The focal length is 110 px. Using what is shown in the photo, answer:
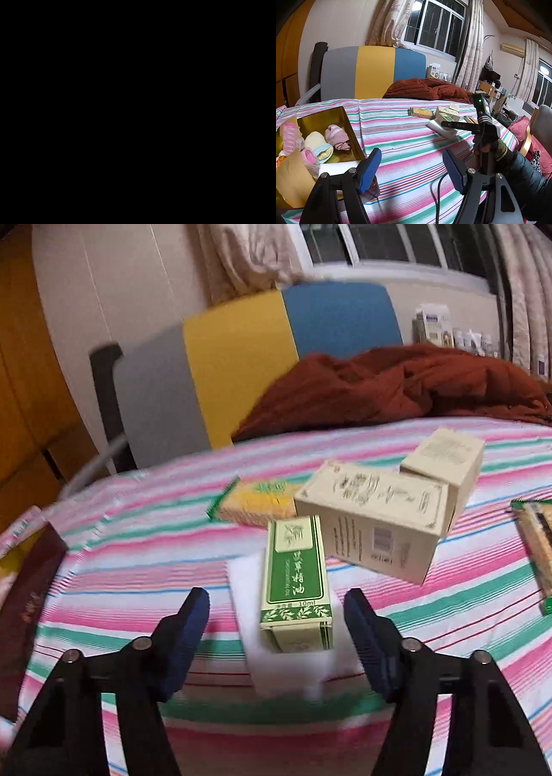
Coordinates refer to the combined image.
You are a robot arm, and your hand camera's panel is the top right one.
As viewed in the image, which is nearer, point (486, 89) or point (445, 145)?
point (445, 145)

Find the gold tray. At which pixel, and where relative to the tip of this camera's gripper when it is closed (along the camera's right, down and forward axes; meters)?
(351, 131), offset (-0.122, -0.013, 0.061)

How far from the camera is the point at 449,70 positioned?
5.025 feet

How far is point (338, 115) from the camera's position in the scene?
0.273m

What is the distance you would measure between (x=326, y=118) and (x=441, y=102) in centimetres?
59.1

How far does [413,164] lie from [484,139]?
0.170 meters

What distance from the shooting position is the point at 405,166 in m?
0.206

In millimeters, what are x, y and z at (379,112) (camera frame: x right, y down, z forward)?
(-119, -30, 382)

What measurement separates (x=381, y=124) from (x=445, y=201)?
26.7 centimetres

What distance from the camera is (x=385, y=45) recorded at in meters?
0.883

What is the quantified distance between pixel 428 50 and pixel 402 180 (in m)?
1.613

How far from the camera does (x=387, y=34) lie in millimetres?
756

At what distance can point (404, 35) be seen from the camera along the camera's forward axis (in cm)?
108.5

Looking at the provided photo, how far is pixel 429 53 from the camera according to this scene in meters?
1.301

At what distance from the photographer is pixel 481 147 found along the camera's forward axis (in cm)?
21.5

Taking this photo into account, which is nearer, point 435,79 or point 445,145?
point 445,145

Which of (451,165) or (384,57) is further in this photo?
(384,57)

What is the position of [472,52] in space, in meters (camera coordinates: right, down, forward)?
(1.006, -1.132, 1.278)
